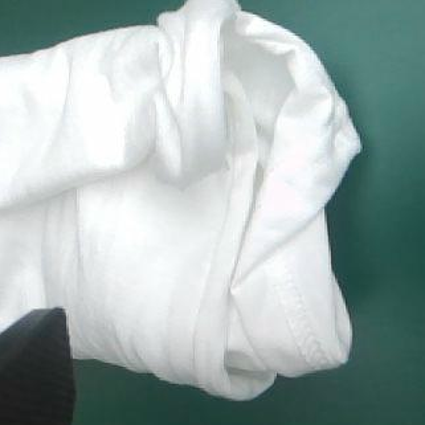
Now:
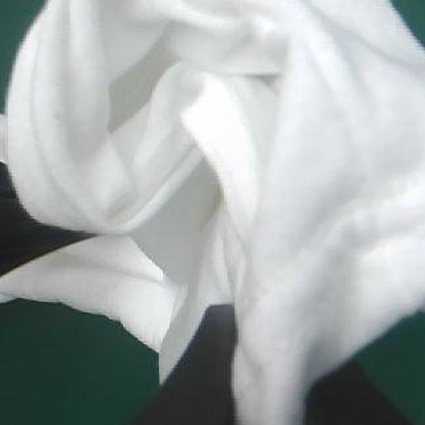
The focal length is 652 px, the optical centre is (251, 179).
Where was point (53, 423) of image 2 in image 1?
out of view
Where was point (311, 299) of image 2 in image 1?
moved
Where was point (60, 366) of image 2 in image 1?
out of view
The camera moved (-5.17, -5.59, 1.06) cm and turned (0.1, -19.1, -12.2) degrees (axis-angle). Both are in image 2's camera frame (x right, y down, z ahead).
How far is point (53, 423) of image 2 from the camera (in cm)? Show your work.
Match in image 1: out of view, so can't triangulate
Depth ≈ 36.6 cm
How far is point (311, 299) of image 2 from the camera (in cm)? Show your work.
Match in image 1: it moved, so can't triangulate
Depth ≈ 9.4 cm
